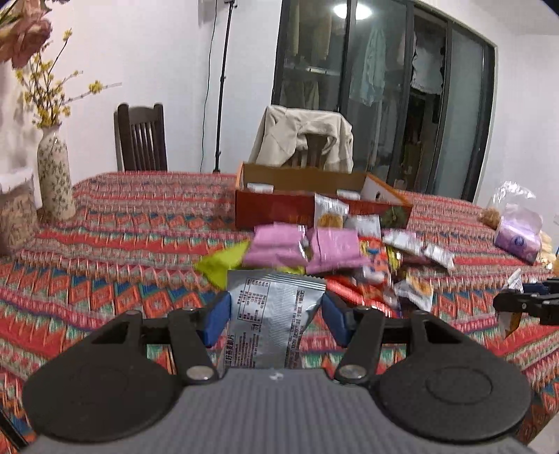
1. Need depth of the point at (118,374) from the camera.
5.0cm.
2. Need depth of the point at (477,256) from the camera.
41.9cm.
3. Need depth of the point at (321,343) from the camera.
22.8cm.
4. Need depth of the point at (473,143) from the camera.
203.8cm.
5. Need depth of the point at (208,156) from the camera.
179.8cm.
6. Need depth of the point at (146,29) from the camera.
72.5cm.
